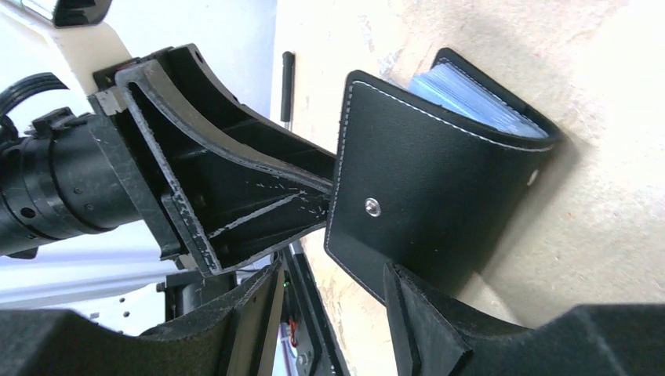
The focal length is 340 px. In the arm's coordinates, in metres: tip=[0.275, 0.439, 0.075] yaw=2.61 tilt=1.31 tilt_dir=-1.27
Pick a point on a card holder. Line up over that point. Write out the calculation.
Card holder: pixel (435, 176)
Spot straight below the gripper: (447, 263)
Error right in the picture ≈ 0.036 m (as if seen from straight overhead; perspective puts the point's pixel left of the landing spot)
Error up in the picture ≈ 0.042 m
Picture right, in the arm's axes = (cos(yaw), sin(yaw)) = (cos(2.61), sin(2.61)) = (-0.862, 0.507)
Picture up, in the arm's axes = (-sin(yaw), cos(yaw)) = (-0.507, -0.862)
Move = error right × picture right + error up × picture up = 0.036 × (-0.862, 0.507) + 0.042 × (-0.507, -0.862) = (-0.052, -0.018) m
Target = tip + move = (0.275, 0.439) + (-0.052, -0.018) = (0.223, 0.421) m
Length of the move = √((-0.052)² + (-0.018)²) = 0.055 m
Lined up before moving (within 0.02 m)? 0.055 ≥ 0.02, so no
